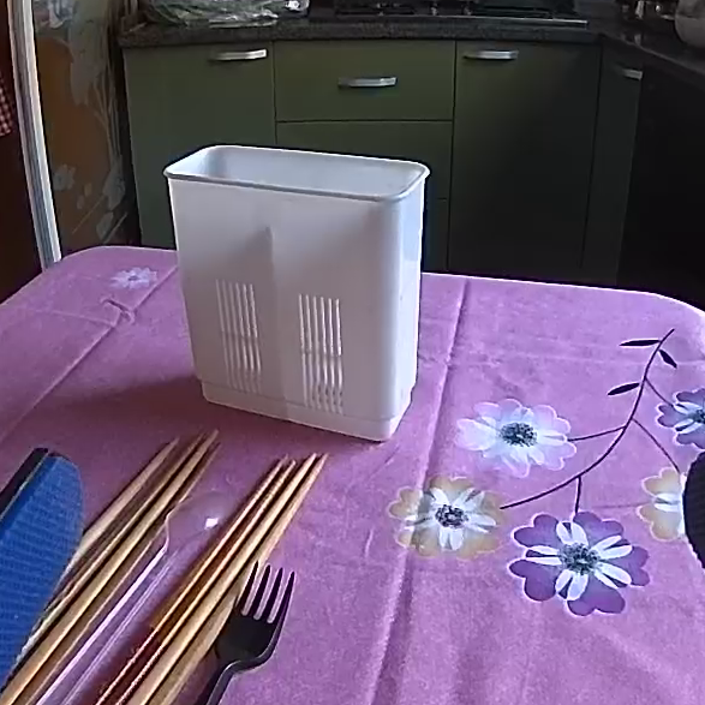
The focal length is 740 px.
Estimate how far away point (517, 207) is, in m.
2.061
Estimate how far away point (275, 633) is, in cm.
30.2
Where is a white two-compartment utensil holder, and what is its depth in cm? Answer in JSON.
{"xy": [296, 246], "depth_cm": 39.7}
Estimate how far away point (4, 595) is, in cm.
8.1
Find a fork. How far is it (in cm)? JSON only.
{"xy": [249, 637], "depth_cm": 30.0}
